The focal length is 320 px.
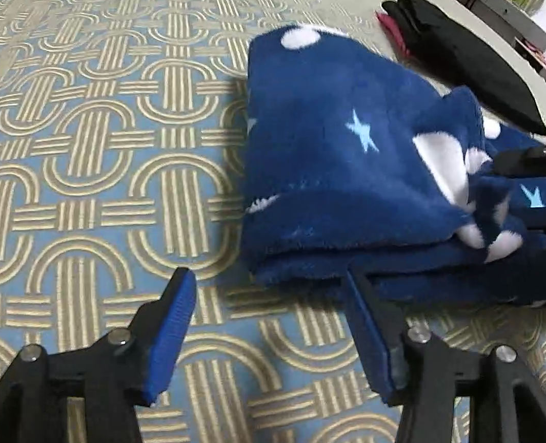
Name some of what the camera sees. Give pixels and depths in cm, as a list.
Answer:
- shelf (501, 0): 140.2 cm
- patterned bedspread (75, 128): 18.5 cm
- black folded garment (460, 51): 33.0 cm

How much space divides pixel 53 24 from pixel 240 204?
31.6 centimetres

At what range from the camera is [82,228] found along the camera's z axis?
0.15 meters

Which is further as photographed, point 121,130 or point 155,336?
point 121,130

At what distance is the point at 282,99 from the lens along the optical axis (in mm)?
166

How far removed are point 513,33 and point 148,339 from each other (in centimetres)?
266.1

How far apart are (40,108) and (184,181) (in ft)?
0.47

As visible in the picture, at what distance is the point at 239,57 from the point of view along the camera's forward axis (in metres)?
0.27

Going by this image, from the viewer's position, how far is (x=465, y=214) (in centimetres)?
14.6

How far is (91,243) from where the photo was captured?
0.15 metres

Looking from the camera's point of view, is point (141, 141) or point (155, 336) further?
point (141, 141)

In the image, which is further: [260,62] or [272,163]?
[260,62]

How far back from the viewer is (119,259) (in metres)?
0.15

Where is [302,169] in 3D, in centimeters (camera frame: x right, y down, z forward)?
(1.3, -2.4, 14.0)

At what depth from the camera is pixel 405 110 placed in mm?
198

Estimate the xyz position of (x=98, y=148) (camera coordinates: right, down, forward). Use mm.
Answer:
(-117, -47, 182)

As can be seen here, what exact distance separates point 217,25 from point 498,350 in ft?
1.20

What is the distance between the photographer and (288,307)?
0.16 metres
